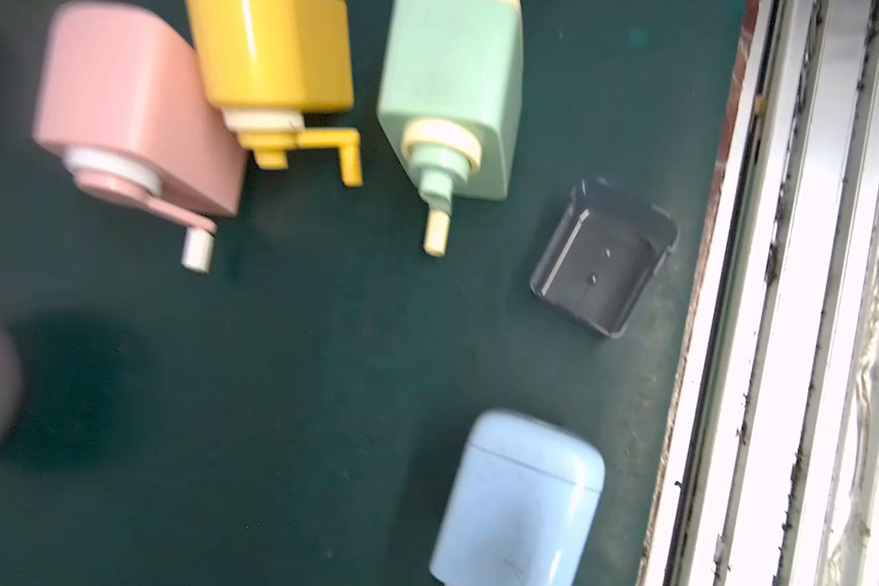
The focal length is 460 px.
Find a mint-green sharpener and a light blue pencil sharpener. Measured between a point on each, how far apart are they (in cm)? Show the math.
Mint-green sharpener: pixel (452, 83), depth ≈ 18.6 cm
Light blue pencil sharpener: pixel (521, 508), depth ≈ 16.9 cm
Difference across the image ≈ 15.7 cm
Depth difference = 18.6 - 16.9 = 1.7 cm
Total distance = sqrt(difference across the image^2 + depth difference^2) = sqrt(15.7^2 + 1.7^2) = 15.8 cm
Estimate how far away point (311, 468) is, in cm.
25.6
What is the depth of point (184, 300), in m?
0.271
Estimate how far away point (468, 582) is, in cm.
17.2
